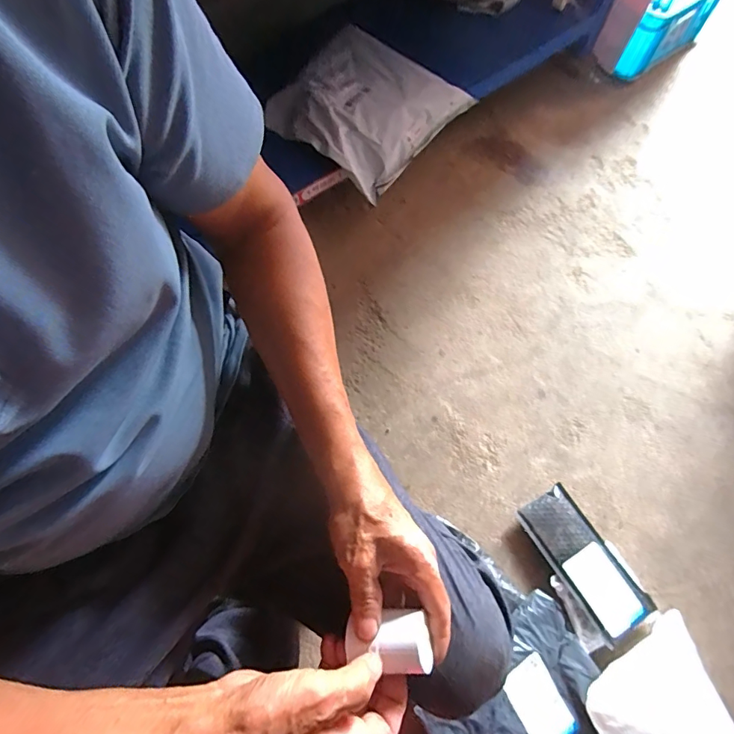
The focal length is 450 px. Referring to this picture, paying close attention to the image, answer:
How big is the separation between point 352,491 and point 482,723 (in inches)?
21.77

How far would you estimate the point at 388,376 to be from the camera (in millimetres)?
945

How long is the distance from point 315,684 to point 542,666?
0.571m

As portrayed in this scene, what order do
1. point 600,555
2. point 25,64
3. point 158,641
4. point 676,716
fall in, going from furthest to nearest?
point 600,555
point 676,716
point 158,641
point 25,64

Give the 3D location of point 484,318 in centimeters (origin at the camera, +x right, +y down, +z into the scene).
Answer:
(26.2, -10.9, 100.4)

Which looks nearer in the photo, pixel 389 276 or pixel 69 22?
pixel 69 22

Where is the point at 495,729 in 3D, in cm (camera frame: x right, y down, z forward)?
(18.6, 52.7, 65.6)

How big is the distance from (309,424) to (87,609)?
249 mm

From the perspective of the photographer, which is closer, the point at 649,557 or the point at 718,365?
the point at 649,557

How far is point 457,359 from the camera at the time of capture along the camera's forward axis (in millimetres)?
966

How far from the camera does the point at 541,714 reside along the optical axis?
673 millimetres

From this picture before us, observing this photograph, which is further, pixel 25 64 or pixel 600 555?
pixel 600 555

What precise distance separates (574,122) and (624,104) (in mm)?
151

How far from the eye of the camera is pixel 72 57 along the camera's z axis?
0.595ft

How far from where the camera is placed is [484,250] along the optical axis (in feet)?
3.532

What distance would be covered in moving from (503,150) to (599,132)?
0.993ft

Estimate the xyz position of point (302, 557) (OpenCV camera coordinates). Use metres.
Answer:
(-0.060, 0.176, 0.415)

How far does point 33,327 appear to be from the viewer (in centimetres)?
21.3

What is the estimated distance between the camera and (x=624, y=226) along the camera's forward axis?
1.132m

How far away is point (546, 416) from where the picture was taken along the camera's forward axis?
91.5 centimetres

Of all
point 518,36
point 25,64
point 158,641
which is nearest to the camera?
point 25,64

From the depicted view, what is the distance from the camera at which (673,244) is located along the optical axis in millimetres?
1093

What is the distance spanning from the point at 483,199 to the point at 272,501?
3.276ft
